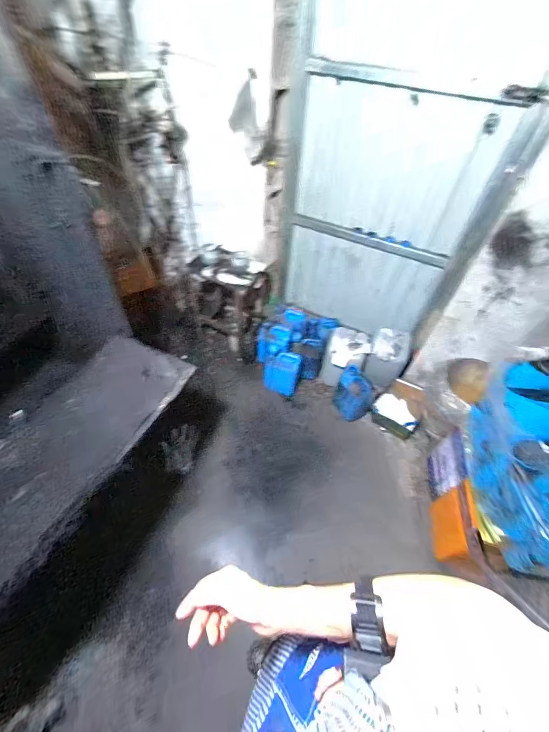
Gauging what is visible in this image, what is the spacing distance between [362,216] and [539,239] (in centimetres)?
72.2

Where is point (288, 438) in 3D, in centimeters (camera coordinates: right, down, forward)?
(7.4, 38.5, 162.8)

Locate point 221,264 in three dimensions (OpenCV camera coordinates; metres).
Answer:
(-0.274, -0.522, 1.572)

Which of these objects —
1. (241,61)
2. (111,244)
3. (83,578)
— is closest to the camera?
(83,578)

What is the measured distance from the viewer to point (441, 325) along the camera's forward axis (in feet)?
5.14

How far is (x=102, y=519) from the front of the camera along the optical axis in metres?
1.23

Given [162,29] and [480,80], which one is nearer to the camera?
[480,80]

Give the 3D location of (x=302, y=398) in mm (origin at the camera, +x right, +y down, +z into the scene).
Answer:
(161, 183, 1748)

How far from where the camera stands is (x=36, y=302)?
91.5 centimetres

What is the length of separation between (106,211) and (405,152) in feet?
4.50

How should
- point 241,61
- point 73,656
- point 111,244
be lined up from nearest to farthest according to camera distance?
1. point 73,656
2. point 241,61
3. point 111,244

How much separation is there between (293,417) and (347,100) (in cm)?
147.2

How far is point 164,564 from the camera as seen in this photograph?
4.036ft

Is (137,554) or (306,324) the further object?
(306,324)

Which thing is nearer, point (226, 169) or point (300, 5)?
point (300, 5)

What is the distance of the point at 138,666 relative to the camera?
101.3 cm

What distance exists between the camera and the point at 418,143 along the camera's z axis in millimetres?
1265

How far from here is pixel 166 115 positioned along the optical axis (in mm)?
1428

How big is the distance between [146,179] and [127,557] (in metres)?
1.80

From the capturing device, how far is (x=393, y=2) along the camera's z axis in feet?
3.49

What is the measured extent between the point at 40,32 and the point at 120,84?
27.6cm

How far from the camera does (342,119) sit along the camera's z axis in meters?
1.32

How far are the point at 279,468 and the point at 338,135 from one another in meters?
1.55
